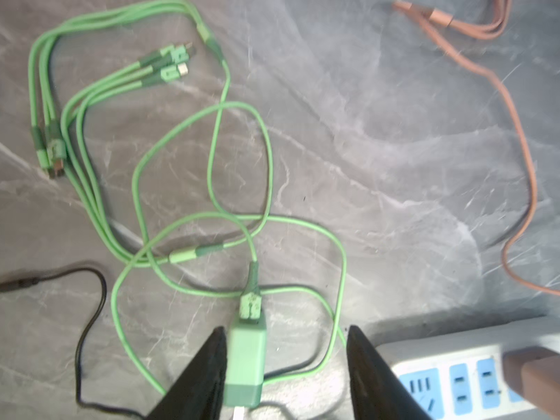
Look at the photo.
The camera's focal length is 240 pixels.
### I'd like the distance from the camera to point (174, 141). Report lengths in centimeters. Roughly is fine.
around 20 cm

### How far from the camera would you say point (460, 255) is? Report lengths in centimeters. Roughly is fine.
around 22 cm

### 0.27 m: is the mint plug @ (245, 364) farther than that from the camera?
no

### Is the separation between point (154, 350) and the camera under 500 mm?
yes

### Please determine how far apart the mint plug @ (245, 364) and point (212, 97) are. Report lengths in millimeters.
around 196 mm

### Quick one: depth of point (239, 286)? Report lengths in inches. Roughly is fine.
around 8 in

